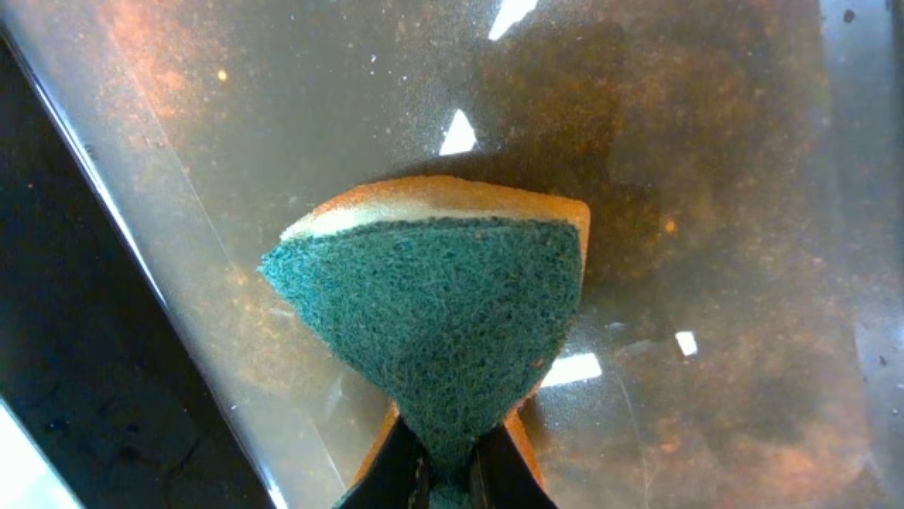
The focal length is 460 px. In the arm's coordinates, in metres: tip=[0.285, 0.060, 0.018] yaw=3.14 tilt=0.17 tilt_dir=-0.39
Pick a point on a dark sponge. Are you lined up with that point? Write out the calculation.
Dark sponge: at (434, 299)
Going straight down, the gripper lands at: (446, 421)
Offset right in the picture: about 0.000 m
Offset up in the picture: about 0.033 m
Picture right, in the arm's axes = (cos(yaw), sin(yaw)) = (cos(3.14), sin(3.14)) = (-1.000, 0.002)
Picture up, in the arm's axes = (-sin(yaw), cos(yaw)) = (-0.002, -1.000)
Move = offset right * picture right + offset up * picture up = 0.000 * (-1.000, 0.002) + 0.033 * (-0.002, -1.000) = (0.000, -0.033) m
Goal = tip + move = (0.285, 0.060) + (0.000, -0.033) = (0.285, 0.027) m
Distance to move = sqrt(0.000^2 + (-0.033)^2) = 0.033 m
Lined up (within 0.02 m)? 0.033 >= 0.02, so no
